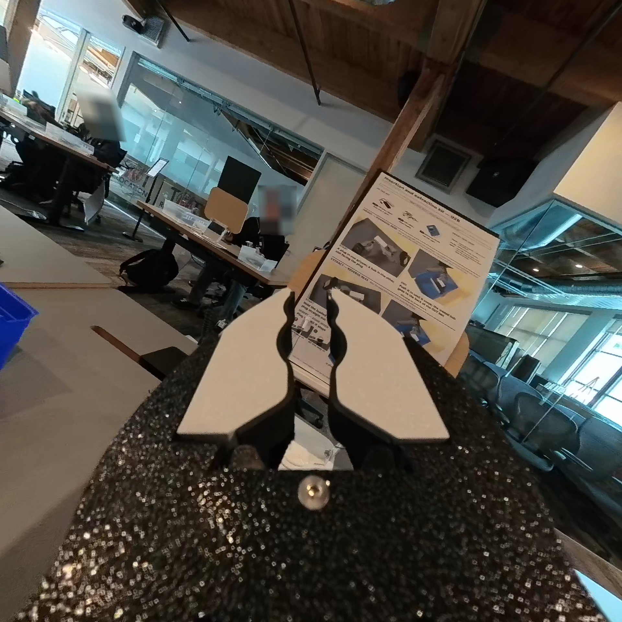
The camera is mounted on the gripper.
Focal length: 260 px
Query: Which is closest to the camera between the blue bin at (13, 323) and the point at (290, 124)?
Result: blue bin at (13, 323)
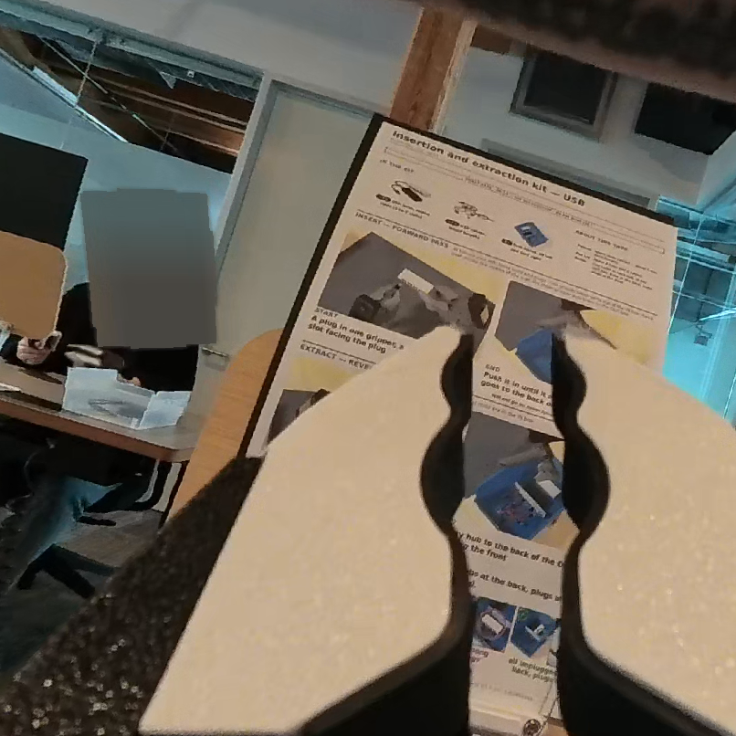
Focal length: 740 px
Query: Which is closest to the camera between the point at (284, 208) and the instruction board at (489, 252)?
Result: instruction board at (489, 252)
